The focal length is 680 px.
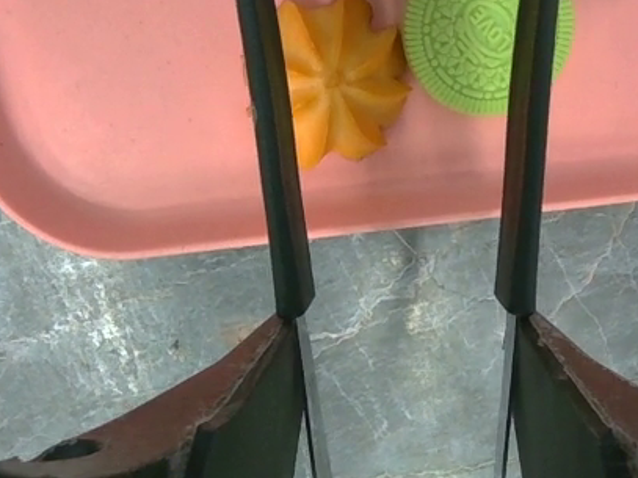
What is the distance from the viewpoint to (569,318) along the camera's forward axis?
0.677 feet

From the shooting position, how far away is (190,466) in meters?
0.073

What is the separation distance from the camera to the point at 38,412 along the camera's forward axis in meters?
0.215

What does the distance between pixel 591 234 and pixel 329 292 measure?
0.081 m

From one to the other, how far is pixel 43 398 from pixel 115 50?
0.347 feet

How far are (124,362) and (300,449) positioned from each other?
0.061 m

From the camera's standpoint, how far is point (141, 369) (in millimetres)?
210

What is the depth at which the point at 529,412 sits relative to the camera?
0.115m

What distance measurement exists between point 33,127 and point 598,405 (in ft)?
0.504

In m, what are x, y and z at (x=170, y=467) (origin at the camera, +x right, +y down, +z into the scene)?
(-0.014, 0.022, 0.069)

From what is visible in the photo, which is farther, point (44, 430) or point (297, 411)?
point (44, 430)

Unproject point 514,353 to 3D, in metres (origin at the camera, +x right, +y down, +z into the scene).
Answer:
(0.039, 0.023, 0.131)

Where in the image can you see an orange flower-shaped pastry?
(347, 79)

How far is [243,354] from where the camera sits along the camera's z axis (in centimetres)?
11.5

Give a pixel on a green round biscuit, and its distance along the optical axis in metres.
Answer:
(467, 24), 0.166 metres

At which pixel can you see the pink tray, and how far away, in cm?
(68, 69), 17.8 cm

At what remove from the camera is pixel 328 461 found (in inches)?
8.69

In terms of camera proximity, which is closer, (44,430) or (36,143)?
(36,143)

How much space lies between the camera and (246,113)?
182 millimetres

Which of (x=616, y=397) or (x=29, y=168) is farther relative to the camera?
(x=29, y=168)
